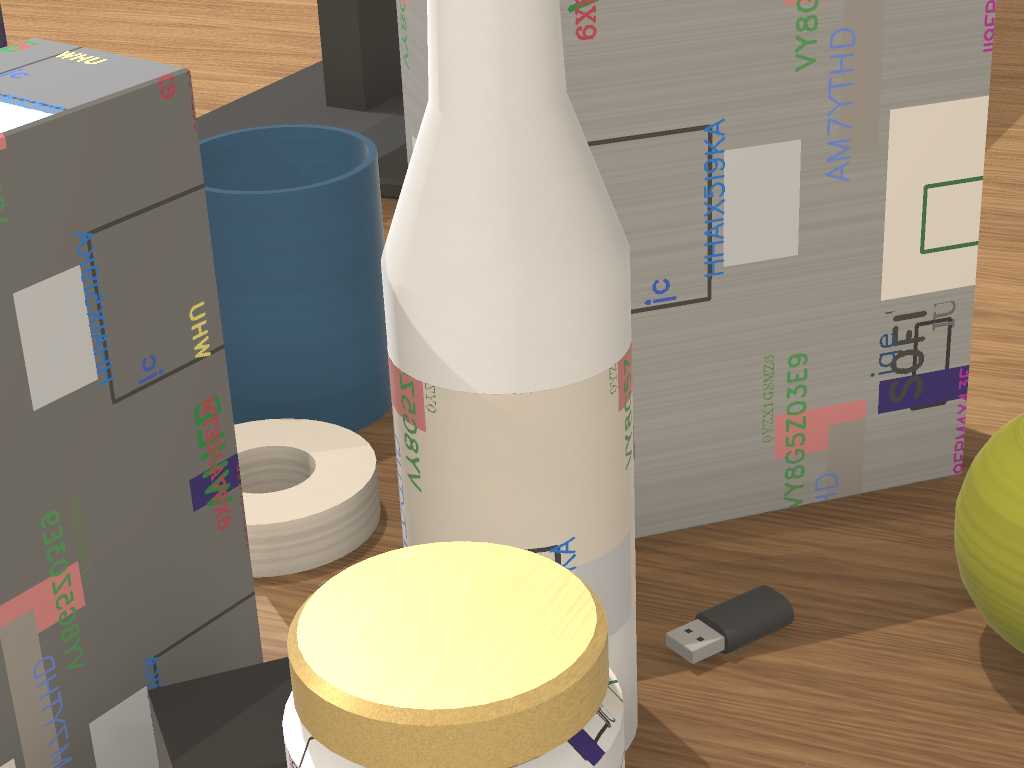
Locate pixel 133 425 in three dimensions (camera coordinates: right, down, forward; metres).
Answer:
(-0.093, 0.010, 0.456)

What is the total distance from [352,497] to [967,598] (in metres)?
0.19

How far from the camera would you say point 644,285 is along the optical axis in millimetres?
552

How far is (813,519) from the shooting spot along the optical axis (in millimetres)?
597

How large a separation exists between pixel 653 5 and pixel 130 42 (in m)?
0.69

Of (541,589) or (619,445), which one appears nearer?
(541,589)

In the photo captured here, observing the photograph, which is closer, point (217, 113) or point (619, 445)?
point (619, 445)

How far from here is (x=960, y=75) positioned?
0.55 meters

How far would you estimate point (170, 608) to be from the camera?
1.582 ft

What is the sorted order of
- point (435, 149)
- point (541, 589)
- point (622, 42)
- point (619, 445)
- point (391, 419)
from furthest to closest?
point (391, 419) > point (622, 42) > point (619, 445) > point (435, 149) > point (541, 589)

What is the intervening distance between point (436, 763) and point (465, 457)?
12.7 cm

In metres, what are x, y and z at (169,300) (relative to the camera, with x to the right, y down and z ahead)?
(-0.084, -0.021, 0.456)

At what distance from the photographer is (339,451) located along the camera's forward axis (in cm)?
61.2

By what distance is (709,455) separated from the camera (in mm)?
585

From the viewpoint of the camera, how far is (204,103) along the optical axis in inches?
40.36

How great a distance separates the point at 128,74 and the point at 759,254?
207 millimetres

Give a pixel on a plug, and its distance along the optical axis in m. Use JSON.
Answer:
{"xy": [732, 624], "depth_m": 0.529}

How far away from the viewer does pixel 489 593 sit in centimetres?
35.2
